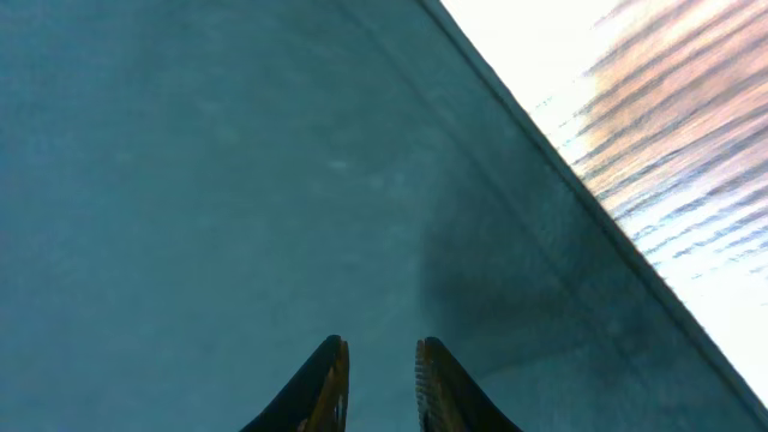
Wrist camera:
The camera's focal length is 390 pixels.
Input: What advance is still needed to bring the fingertips level with the dark fabric at (286, 180) in m?
Output: Around 0.07 m to go.
Input: What's the image-vertical offset of the dark fabric at (286, 180) from the gripper's line in the wrist camera in m?
Output: 0.02 m up relative to the gripper axis.
Input: do i go right to grab the dark fabric at (286, 180)? Reply YES or NO.
Output: NO
